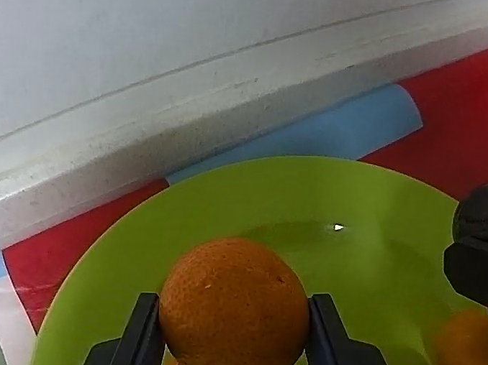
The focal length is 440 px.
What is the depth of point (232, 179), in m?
0.20
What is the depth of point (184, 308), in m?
0.10
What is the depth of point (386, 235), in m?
0.19
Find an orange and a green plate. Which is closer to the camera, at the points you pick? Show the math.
Orange: at (232, 307), depth ≈ 9.6 cm
Green plate: at (365, 236), depth ≈ 19.3 cm
Depths: 9.6 < 19.3
Answer: orange
